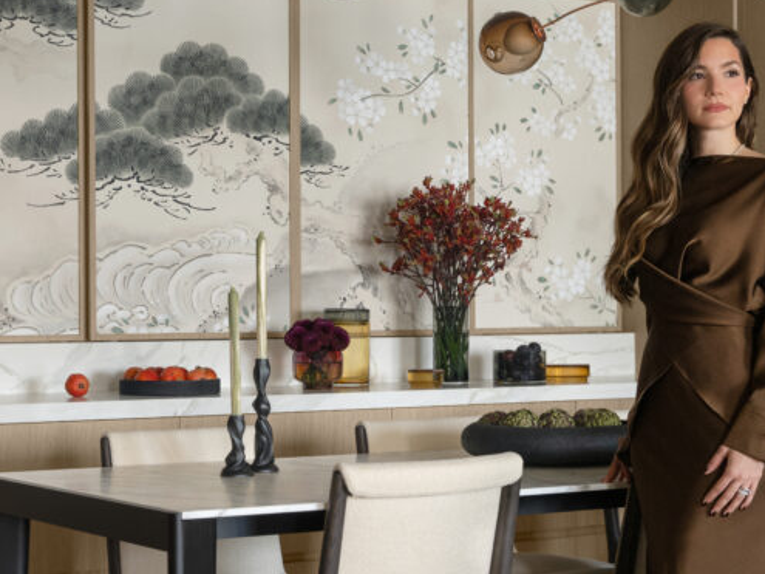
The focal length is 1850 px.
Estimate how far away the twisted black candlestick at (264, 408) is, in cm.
423.1
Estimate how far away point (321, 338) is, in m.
5.952
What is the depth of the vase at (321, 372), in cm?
601.3
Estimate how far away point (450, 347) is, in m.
6.308
